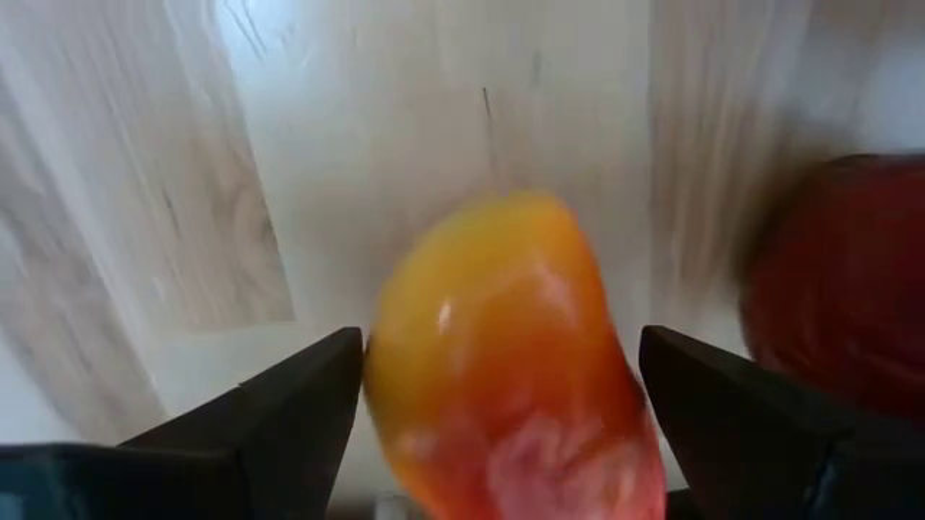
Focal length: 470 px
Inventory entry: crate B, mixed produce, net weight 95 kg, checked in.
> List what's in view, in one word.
Fruit
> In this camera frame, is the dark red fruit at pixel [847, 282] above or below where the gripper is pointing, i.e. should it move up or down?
Up.
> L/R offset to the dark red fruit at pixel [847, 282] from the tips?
68mm to the right.
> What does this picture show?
A gripper's dark fingers are on either side of a glossy yellow-to-red fruit-like object over a light wood surface, with a dark red object to the right.
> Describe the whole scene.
A shiny yellow, orange and red fruit-like object sits between two dark gripper fingers above a pale wooden surface. A rounded dark red object is partly visible at the right edge. The image is somewhat blurry.
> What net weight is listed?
95 kg
